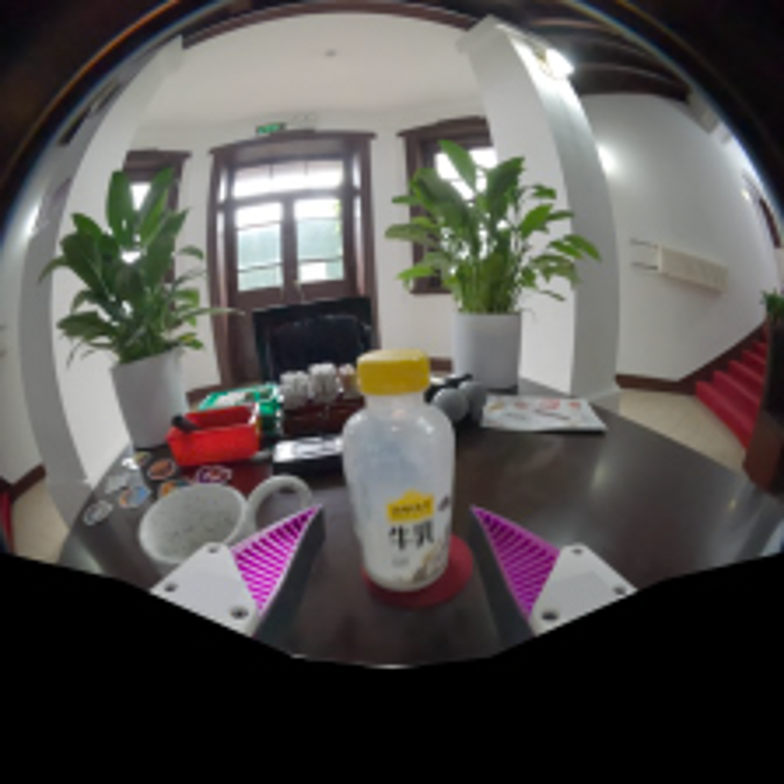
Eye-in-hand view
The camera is 20.3 centimeters above the table.
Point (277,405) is 3.7 centimeters above the table.
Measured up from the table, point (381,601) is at 0.0 centimeters.
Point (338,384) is 6.0 centimeters above the table.
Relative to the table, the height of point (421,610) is 0.0 centimeters.
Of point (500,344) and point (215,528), point (500,344) is higher.
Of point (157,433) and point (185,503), point (157,433) is lower.
